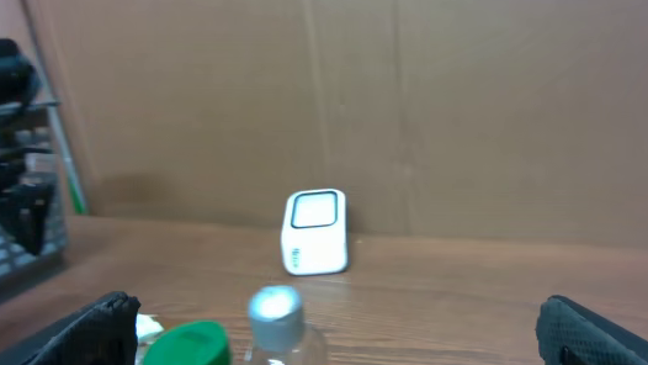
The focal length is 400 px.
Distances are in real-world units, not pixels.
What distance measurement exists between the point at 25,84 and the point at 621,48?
27.57 inches

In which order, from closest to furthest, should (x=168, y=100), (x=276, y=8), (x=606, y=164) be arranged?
(x=606, y=164) → (x=276, y=8) → (x=168, y=100)

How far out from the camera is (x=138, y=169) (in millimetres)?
913

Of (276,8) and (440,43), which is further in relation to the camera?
(276,8)

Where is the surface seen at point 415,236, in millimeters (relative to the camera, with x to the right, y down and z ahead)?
(152, 88, 653)

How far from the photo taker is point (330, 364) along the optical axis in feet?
1.330

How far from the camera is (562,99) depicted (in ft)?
1.673

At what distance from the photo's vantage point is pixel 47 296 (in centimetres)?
62.8

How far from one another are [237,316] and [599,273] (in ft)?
1.497

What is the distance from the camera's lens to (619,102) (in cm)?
48.4

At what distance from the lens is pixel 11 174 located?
430 mm

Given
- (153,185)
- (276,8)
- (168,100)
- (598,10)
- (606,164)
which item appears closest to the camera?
(598,10)

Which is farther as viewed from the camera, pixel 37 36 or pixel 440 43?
pixel 37 36

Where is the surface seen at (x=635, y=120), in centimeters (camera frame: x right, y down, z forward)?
(39.9, -7.9, 48.2)

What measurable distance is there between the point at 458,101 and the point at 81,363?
22.30 inches

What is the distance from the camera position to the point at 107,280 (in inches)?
25.76

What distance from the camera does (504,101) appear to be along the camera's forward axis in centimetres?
54.1

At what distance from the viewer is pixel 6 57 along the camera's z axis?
440 mm

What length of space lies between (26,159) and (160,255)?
29.7 centimetres

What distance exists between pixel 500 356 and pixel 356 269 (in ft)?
0.779

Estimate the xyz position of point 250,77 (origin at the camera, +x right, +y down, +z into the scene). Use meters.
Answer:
(-0.128, -0.186, 0.706)

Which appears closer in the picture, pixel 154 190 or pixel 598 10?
pixel 598 10

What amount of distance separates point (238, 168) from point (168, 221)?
0.748 feet
